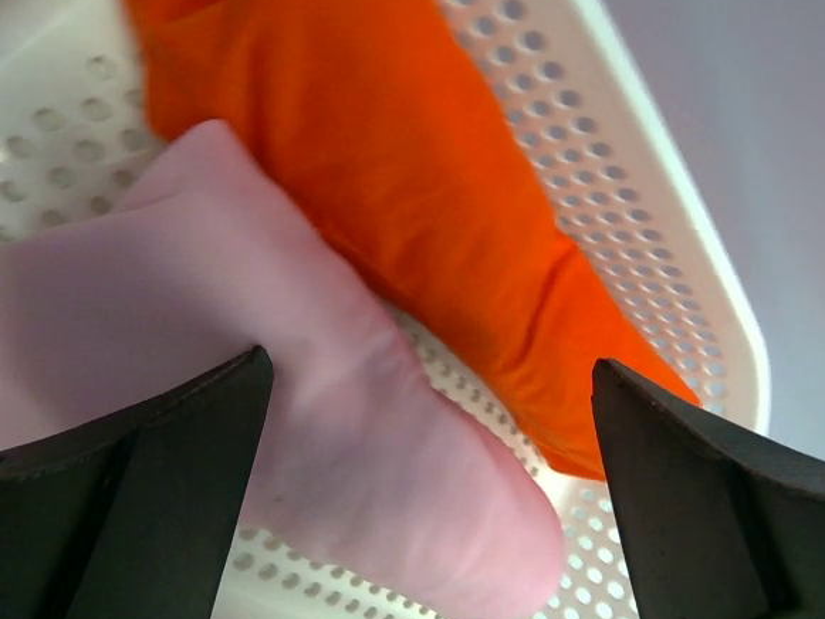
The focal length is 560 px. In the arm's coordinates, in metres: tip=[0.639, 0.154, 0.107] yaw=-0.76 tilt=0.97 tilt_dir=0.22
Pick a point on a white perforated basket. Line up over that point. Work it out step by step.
White perforated basket: pixel (534, 27)
Where the gripper would land: (372, 349)
Gap right in the picture ≈ 0.031 m
Gap up in the picture ≈ 0.093 m
Picture right, in the arm's axes = (cos(yaw), sin(yaw)) = (cos(-0.76), sin(-0.76)) = (0.725, -0.689)
Picture up, in the arm's axes = (-sin(yaw), cos(yaw)) = (0.689, 0.725)
Move = gap right × picture right + gap up × picture up = 0.031 × (0.725, -0.689) + 0.093 × (0.689, 0.725) = (0.087, 0.046) m
New position = tip + move = (0.639, 0.154) + (0.087, 0.046) = (0.726, 0.200) m
Distance to move = √(0.087² + 0.046²) = 0.098 m
Lined up already (within 0.02 m)? 0.098 ≥ 0.02, so no
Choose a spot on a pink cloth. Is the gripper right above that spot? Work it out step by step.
Pink cloth: pixel (379, 481)
Where the gripper would land: (372, 349)
Gap right in the picture ≈ 0.002 m
Gap up in the picture ≈ -0.044 m
Picture right, in the arm's axes = (cos(yaw), sin(yaw)) = (cos(-0.76), sin(-0.76)) = (0.725, -0.689)
Picture up, in the arm's axes = (-sin(yaw), cos(yaw)) = (0.689, 0.725)
Move = gap right × picture right + gap up × picture up = 0.002 × (0.725, -0.689) + (-0.044) × (0.689, 0.725) = (-0.029, -0.033) m
New position = tip + move = (0.639, 0.154) + (-0.029, -0.033) = (0.610, 0.121) m
Distance to move = √((-0.029)² + (-0.033)²) = 0.044 m
Lined up (within 0.02 m)? 0.044 ≥ 0.02, so no
